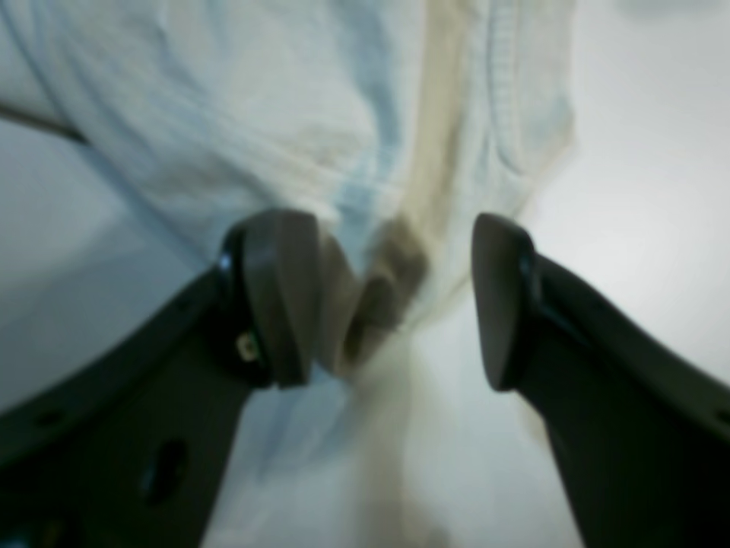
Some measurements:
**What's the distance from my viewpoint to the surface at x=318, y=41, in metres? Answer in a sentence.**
Looking through the camera, the surface at x=318, y=41 is about 0.113 metres away.

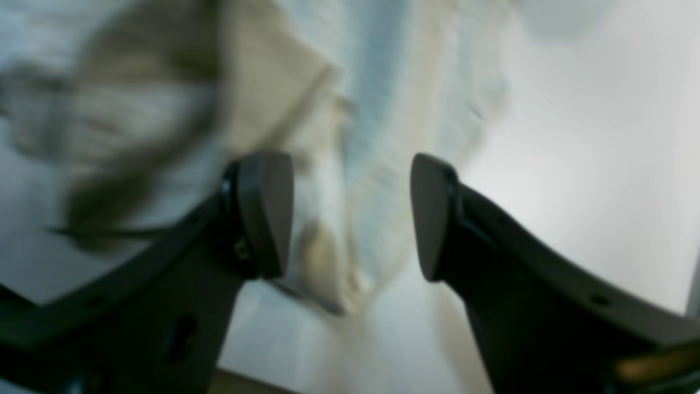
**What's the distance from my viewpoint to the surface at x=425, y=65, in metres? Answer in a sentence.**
Looking through the camera, the surface at x=425, y=65 is about 0.174 metres away.

